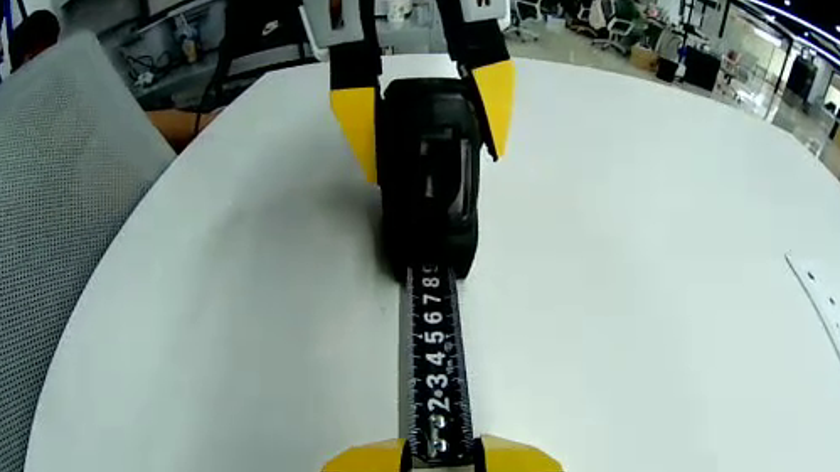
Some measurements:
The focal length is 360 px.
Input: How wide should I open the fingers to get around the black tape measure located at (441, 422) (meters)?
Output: It measures about 0.021 m.
